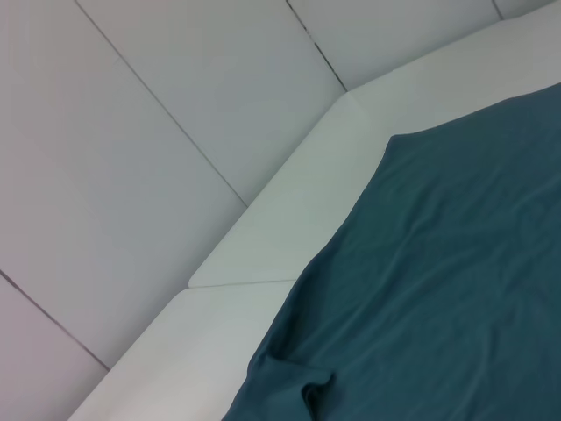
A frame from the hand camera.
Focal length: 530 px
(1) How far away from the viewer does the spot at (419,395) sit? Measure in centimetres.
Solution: 40.1 centimetres
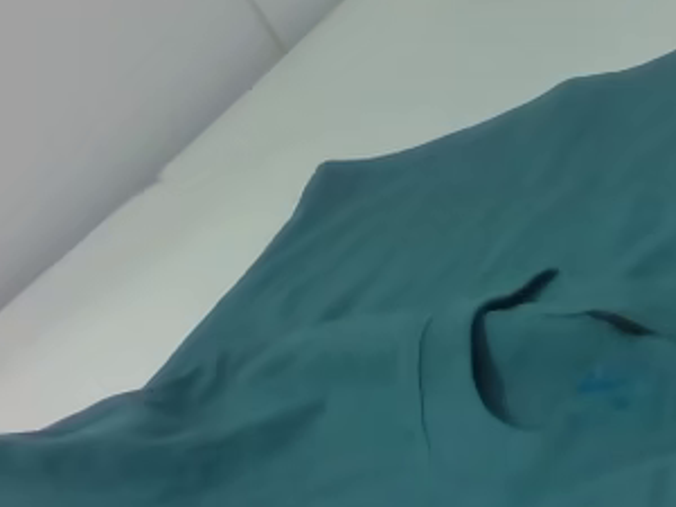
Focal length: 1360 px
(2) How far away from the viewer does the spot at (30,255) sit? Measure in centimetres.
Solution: 109.4 centimetres
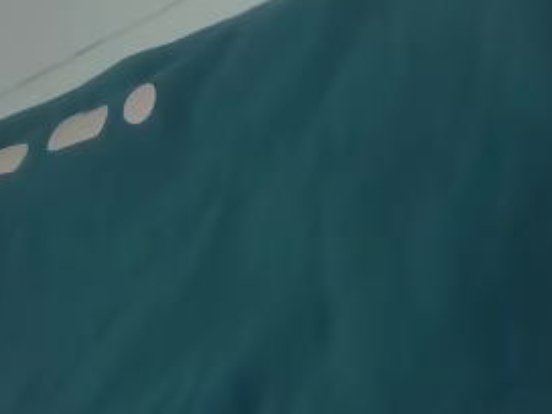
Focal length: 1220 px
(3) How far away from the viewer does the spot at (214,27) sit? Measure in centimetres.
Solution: 42.5 centimetres
